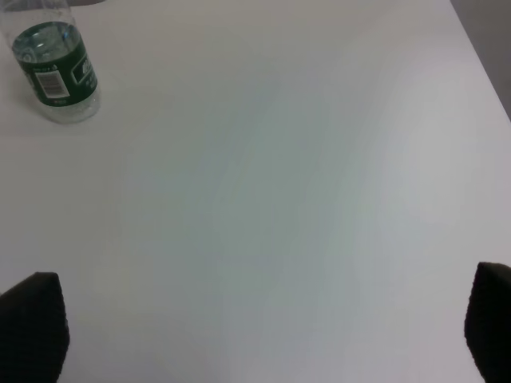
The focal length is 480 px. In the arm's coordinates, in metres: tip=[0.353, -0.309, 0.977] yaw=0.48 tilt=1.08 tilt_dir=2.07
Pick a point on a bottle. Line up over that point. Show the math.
Bottle: pixel (40, 31)
Spot straight below the gripper: below the picture
Error right in the picture: about -0.175 m
Error up in the picture: about 0.294 m
Picture right, in the arm's axes = (cos(yaw), sin(yaw)) = (cos(0.48), sin(0.48)) = (0.887, 0.462)
Picture up, in the arm's axes = (-sin(yaw), cos(yaw)) = (-0.462, 0.887)
Move = error right * picture right + error up * picture up = -0.175 * (0.887, 0.462) + 0.294 * (-0.462, 0.887) = (-0.291, 0.180) m
Goal = tip + move = (0.353, -0.309) + (-0.291, 0.180) = (0.062, -0.129) m
Length of the move = sqrt((-0.291)^2 + 0.180^2) = 0.342 m
Lined up before the move (within 0.02 m)? 0.342 >= 0.02, so no
